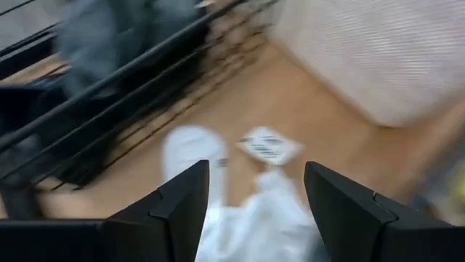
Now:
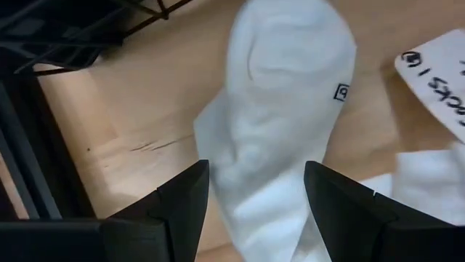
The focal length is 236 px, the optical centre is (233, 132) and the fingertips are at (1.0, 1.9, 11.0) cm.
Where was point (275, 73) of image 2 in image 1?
[190, 161]
